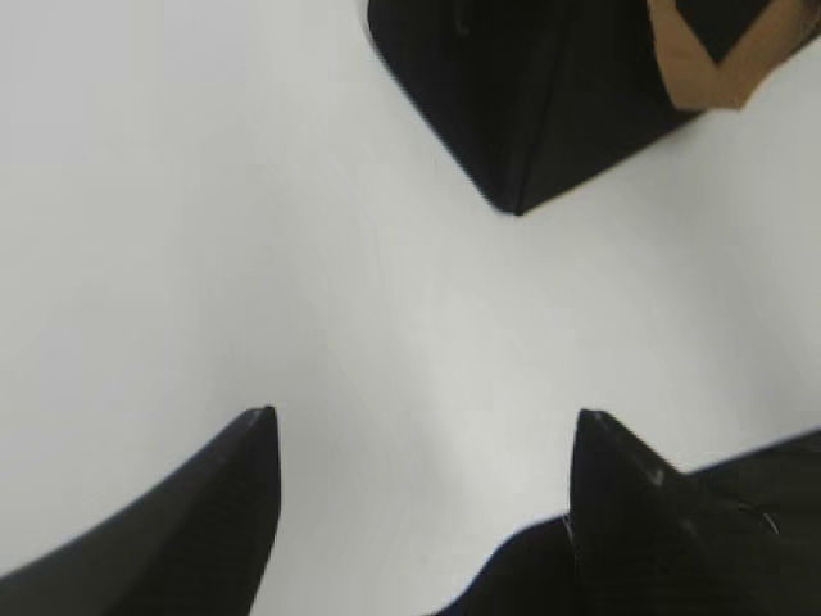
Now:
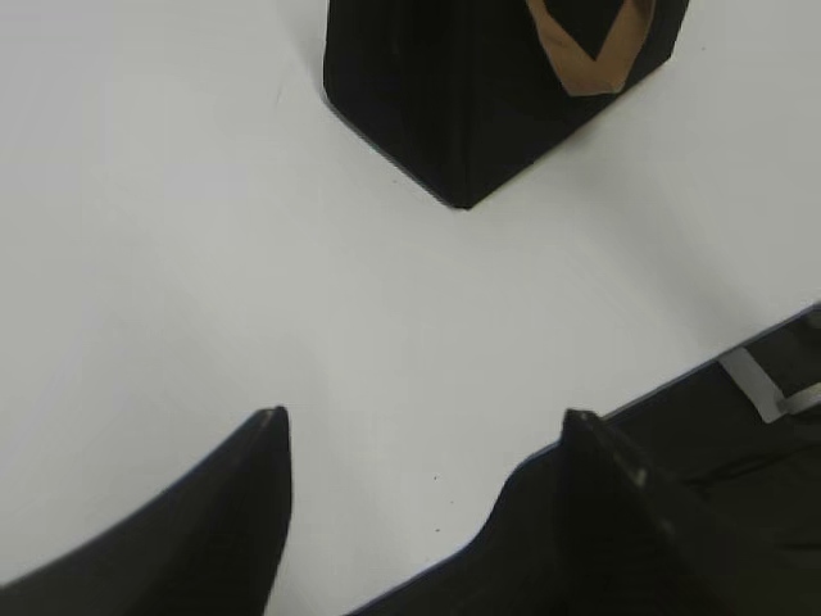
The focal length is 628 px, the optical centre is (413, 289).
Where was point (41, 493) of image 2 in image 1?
out of view
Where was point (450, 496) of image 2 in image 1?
[435, 578]
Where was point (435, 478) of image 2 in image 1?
[422, 555]
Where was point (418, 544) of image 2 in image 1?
out of view
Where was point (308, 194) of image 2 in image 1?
[330, 168]
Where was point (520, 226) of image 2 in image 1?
[577, 245]
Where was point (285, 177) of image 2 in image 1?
[306, 140]
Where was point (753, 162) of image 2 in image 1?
out of view
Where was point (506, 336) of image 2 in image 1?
[531, 393]
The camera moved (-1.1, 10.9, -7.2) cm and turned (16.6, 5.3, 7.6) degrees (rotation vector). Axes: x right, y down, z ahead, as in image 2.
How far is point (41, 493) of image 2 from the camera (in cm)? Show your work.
Same point in image 1: out of view, so can't triangulate
Depth ≈ 30.6 cm
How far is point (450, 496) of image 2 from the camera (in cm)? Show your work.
Same point in image 1: (435, 578)
Lens distortion: small
With the camera's turn undone = (435, 578) rotated by (-16.6, -5.3, -7.6) degrees = (435, 836)
Parallax in y = 836 − 496 = 340 px
Pixels from centre = 836 − 289 = 547 px
Depth = (focal length × move down − pixels from centre × move ahead) ÷ parallax = (628 × 10.9 − 547 × (-7.2)) ÷ 340 = (6845.2 − (-3938.4)) ÷ 340 = 10783.6 ÷ 340 = 31.7 cm
